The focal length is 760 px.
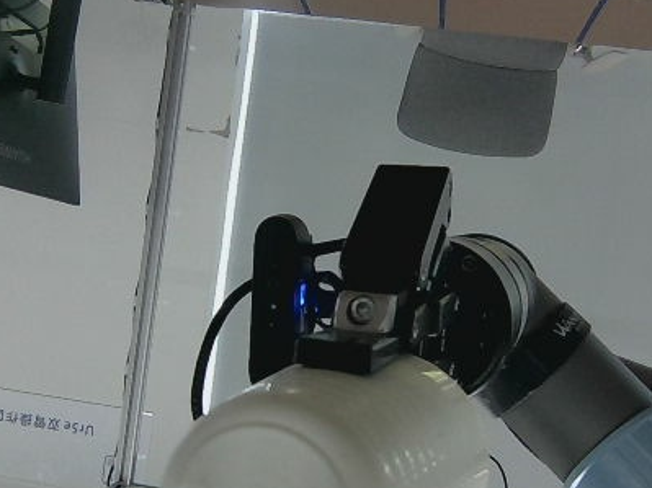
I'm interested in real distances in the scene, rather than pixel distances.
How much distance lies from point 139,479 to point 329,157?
4.342 feet

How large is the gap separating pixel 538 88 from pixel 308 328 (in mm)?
1895

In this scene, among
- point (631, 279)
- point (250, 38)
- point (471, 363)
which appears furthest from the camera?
point (250, 38)

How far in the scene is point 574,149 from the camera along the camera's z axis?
235.5 centimetres

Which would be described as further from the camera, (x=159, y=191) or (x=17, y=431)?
(x=17, y=431)

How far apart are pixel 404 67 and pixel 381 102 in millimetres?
127

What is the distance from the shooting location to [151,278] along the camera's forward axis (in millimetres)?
1346

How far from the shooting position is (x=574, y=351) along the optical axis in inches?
16.47

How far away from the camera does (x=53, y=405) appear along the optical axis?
8.252 ft

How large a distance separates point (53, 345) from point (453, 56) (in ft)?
5.16

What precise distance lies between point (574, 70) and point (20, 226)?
1.86 metres

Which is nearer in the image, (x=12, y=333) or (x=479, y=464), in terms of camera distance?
(x=479, y=464)

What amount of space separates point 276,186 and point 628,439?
6.914 ft

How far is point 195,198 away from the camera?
2.50 m

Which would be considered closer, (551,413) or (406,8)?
(551,413)

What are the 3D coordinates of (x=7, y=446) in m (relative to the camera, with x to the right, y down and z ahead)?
(-1.068, 0.680, 2.533)

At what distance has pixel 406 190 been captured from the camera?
0.26 m

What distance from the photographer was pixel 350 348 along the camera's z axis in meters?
0.19

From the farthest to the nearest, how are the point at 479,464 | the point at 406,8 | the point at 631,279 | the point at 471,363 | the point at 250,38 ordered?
1. the point at 250,38
2. the point at 631,279
3. the point at 406,8
4. the point at 471,363
5. the point at 479,464

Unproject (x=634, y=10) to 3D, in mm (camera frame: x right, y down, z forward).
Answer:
(467, -353, 1152)

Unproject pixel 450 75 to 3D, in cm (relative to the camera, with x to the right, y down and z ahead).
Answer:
(34.1, -46.0, 209.7)

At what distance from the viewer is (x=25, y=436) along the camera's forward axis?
2.52m

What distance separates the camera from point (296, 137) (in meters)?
2.46
